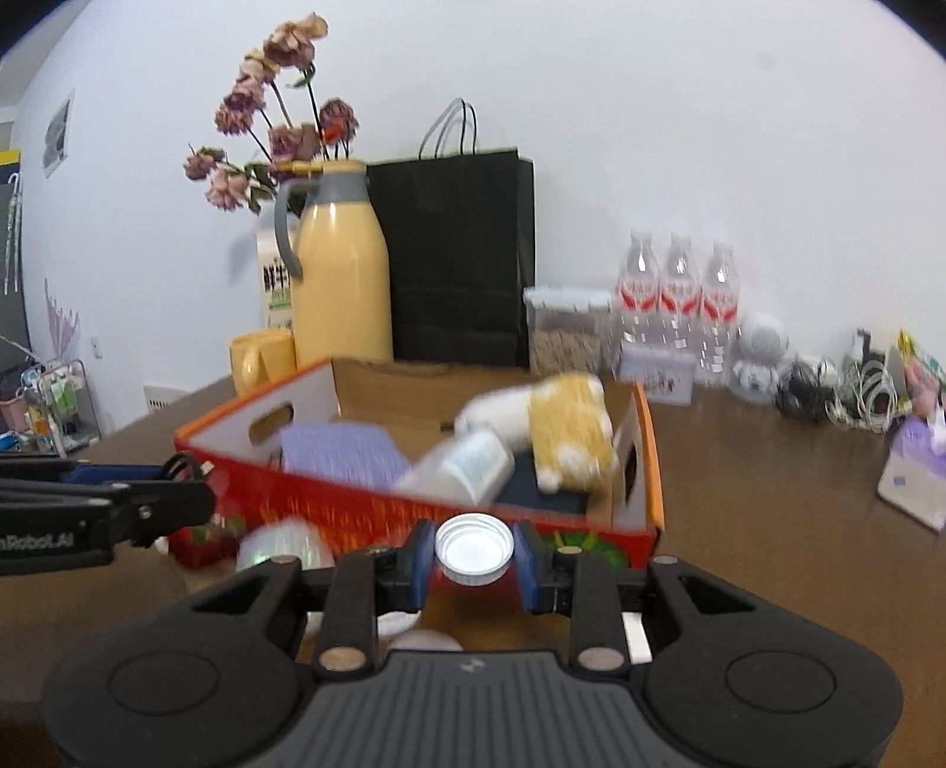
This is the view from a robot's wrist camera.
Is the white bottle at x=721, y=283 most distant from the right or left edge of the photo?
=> left
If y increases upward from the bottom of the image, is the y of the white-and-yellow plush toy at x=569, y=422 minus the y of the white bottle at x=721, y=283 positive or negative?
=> negative
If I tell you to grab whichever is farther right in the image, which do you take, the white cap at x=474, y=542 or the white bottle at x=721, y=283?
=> the white bottle
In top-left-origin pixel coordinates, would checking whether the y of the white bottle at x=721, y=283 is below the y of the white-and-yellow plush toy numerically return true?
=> yes
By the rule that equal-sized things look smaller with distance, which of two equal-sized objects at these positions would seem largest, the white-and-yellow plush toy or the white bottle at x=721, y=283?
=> the white-and-yellow plush toy
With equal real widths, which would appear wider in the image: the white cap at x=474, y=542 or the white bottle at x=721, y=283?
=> the white cap
